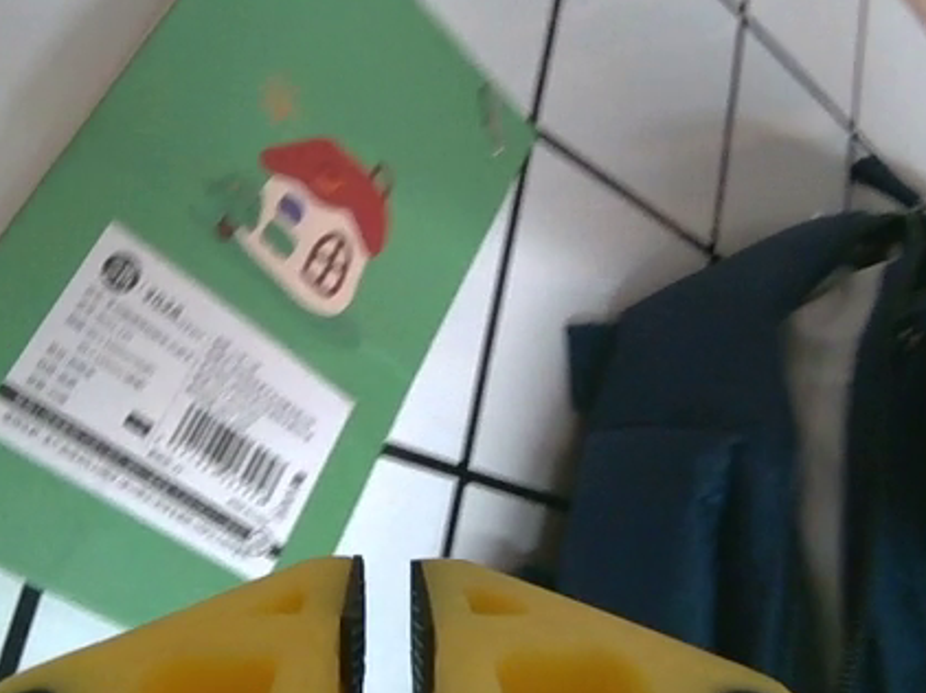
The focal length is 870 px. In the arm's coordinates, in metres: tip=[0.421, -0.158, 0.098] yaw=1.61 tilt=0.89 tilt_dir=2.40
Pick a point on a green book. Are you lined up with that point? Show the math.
Green book: pixel (143, 415)
Going straight down, the gripper lands at: (103, 520)
Error right in the image ≈ 0.006 m
Error up in the image ≈ 0.019 m
Image right, in the arm's axes = (cos(yaw), sin(yaw)) = (cos(1.61), sin(1.61)) = (-0.039, 0.999)
Image up, in the arm's axes = (-sin(yaw), cos(yaw)) = (-0.999, -0.039)
Move = error right · image right + error up · image up = 0.006 · (-0.039, 0.999) + 0.019 · (-0.999, -0.039) = (-0.019, 0.005) m
New position = tip + move = (0.421, -0.158) + (-0.019, 0.005) = (0.402, -0.153) m
Distance to move = √((-0.019)² + 0.005²) = 0.01965 m
Lined up (within 0.02 m)? 0.01965 < 0.02, so yes
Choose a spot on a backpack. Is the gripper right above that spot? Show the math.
Backpack: pixel (830, 466)
Going straight down, the gripper lands at: (103, 520)
Error right in the image ≈ 0.165 m
Error up in the image ≈ 0.004 m
Image right, in the arm's axes = (cos(yaw), sin(yaw)) = (cos(1.61), sin(1.61)) = (-0.039, 0.999)
Image up, in the arm's axes = (-sin(yaw), cos(yaw)) = (-0.999, -0.039)
Move = error right · image right + error up · image up = 0.165 · (-0.039, 0.999) + 0.004 · (-0.999, -0.039) = (-0.010, 0.165) m
New position = tip + move = (0.421, -0.158) + (-0.010, 0.165) = (0.411, 0.007) m
Distance to move = √((-0.010)² + 0.165²) = 0.165 m
Lined up (within 0.02 m)? 0.165 ≥ 0.02, so no
